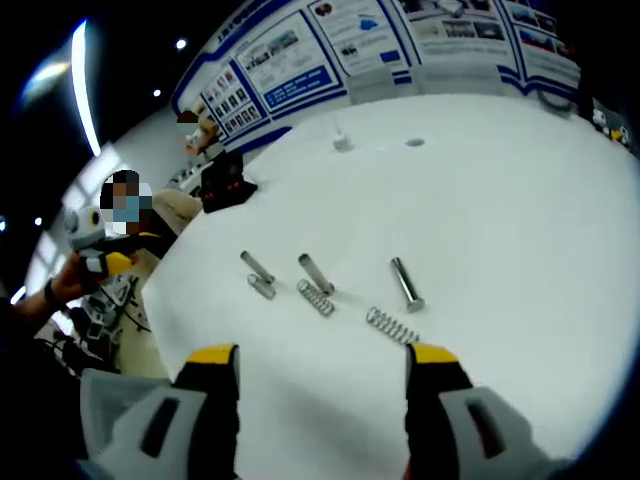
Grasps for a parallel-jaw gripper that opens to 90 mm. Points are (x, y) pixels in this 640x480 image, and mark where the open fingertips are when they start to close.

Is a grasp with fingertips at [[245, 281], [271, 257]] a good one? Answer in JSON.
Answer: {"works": true}

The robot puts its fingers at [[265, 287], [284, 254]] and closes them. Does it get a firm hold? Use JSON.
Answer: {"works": false, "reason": "misses"}

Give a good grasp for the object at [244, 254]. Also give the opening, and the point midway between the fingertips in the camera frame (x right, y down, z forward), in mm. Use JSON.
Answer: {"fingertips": [[240, 282], [272, 252]], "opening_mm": 57, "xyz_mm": [-85, 26, 258]}

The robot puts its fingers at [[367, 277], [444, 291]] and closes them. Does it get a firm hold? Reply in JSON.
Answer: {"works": false, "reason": "slips"}

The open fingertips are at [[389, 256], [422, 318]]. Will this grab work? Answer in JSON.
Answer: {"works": true}

